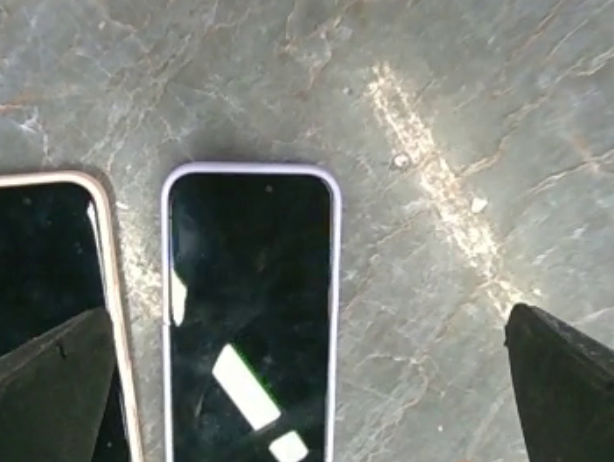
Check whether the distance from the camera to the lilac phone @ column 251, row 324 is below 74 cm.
yes

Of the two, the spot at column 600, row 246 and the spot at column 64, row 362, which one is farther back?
the spot at column 600, row 246

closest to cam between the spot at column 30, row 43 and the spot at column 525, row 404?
the spot at column 525, row 404

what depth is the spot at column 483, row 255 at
31 cm

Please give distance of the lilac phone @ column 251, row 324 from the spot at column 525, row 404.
18 cm

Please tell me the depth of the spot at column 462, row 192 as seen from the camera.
31 cm

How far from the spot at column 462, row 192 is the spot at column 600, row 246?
7 cm

